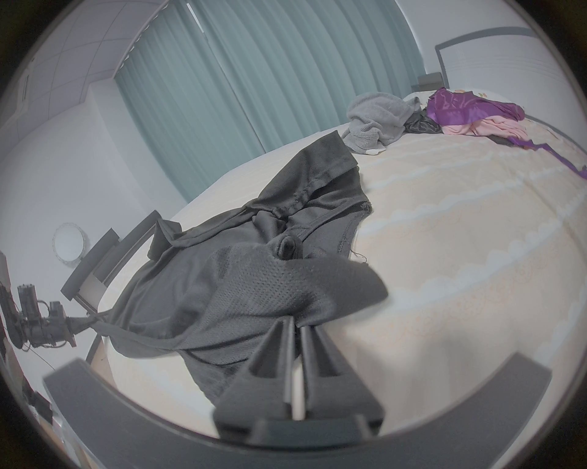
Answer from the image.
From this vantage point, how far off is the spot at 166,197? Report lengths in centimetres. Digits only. 192.7
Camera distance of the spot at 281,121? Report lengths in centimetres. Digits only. 127.4
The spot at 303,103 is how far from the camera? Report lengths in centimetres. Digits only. 113.1
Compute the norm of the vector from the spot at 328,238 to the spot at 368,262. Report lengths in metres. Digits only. 0.046
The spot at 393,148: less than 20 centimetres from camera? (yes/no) No
